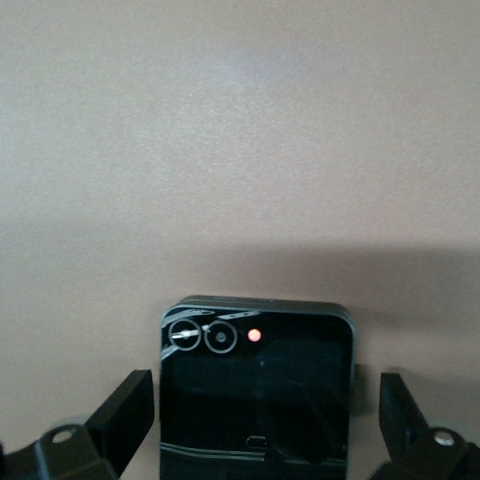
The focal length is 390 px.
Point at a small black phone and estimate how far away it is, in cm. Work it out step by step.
Location: (256, 372)
Edges: (160, 388), (350, 388)
Size in the image = 350 - 160 = 190 px
True size ≈ 6.8 cm
Depth = focal length * true size / size in the image = 390 * 6.8 / 190 = 14.0 cm
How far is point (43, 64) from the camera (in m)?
0.152
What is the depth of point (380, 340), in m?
0.152
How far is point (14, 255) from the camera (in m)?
0.159
